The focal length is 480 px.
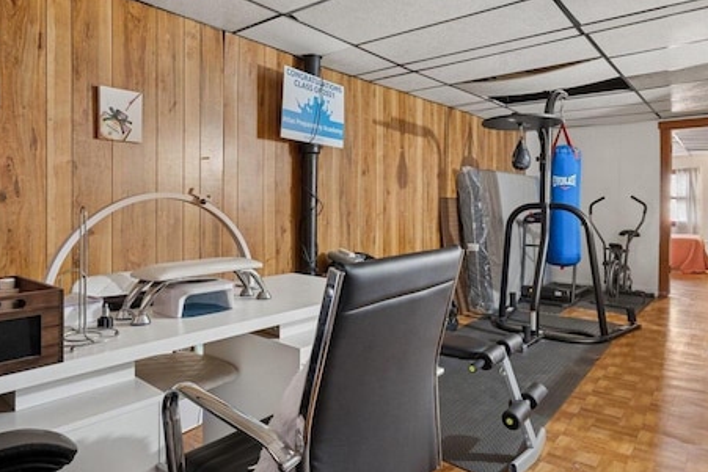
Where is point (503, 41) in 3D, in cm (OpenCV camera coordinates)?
(97, -126, 302)

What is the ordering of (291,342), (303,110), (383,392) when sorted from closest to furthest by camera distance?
(383,392)
(291,342)
(303,110)

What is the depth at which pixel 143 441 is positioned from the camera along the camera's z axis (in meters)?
1.47

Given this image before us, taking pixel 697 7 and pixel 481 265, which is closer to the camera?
pixel 697 7

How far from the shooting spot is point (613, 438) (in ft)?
8.12

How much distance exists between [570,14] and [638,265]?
4.76 meters

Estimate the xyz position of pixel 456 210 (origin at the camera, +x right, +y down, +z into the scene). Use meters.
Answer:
(1.10, -0.28, 5.14)

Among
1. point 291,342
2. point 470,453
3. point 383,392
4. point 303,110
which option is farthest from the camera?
point 303,110

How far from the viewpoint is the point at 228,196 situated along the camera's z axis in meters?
2.91

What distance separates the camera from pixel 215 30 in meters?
2.76

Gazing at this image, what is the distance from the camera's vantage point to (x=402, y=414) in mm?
1237

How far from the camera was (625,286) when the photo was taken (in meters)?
6.23

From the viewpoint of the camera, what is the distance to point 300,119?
3.12 metres

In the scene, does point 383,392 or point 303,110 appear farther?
point 303,110

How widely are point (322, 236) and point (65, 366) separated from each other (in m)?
2.36

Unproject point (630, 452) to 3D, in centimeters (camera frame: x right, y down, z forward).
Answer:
(131, 103, 233)

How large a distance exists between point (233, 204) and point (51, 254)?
1017mm

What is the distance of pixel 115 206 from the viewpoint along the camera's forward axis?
2083mm

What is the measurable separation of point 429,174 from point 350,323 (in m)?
3.98

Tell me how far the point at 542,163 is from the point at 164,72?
10.2 ft

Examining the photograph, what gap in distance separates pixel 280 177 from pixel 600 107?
3.93 meters

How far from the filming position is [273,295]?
2.22 meters

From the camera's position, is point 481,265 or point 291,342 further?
point 481,265
